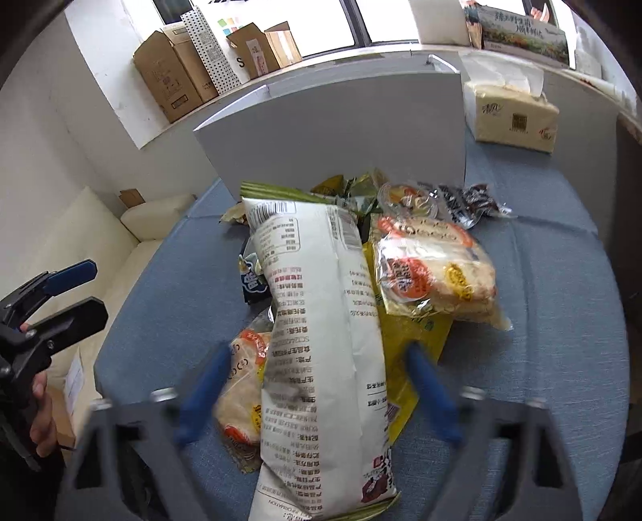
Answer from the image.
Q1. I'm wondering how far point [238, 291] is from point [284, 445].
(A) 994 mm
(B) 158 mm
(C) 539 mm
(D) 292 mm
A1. B

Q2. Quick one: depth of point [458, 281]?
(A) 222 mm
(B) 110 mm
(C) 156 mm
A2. B

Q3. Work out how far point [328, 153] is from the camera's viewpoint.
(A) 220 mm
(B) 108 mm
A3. A

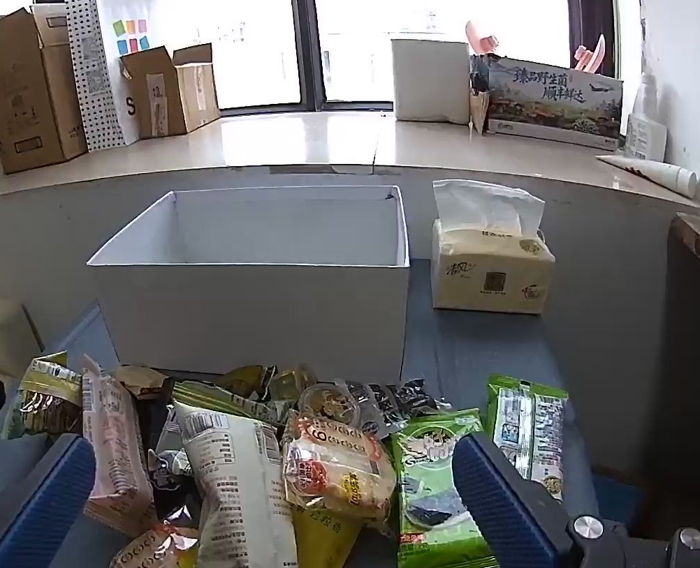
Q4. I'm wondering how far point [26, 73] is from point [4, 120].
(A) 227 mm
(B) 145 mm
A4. B

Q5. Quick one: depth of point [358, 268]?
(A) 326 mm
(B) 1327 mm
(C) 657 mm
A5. A

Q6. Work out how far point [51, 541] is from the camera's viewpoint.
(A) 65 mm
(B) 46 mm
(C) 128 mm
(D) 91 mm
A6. A

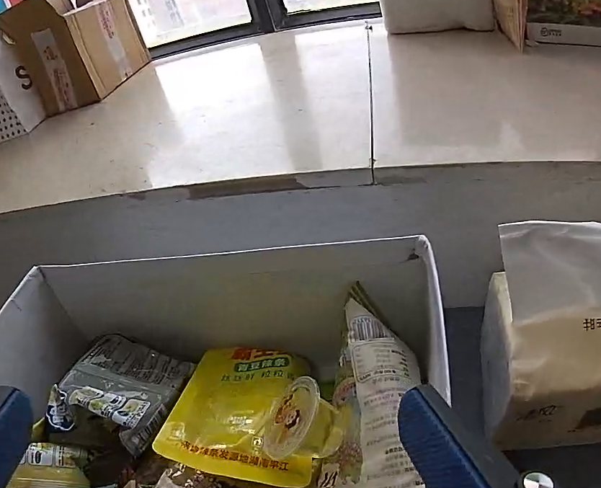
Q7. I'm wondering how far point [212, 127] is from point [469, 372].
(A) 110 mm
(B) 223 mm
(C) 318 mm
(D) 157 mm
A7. C

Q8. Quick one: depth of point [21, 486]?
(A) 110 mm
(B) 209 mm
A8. B

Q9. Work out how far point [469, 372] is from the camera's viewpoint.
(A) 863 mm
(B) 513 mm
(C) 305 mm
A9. C

